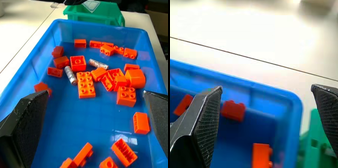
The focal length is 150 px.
<question>depth of pixel (261, 93)</question>
<answer>6.6 inches</answer>
<question>What is the distance between the camera and pixel (229, 104)?</question>
<answer>7.9 inches</answer>
<question>Give me the depth of pixel (204, 121).</question>
<answer>2.6 inches</answer>
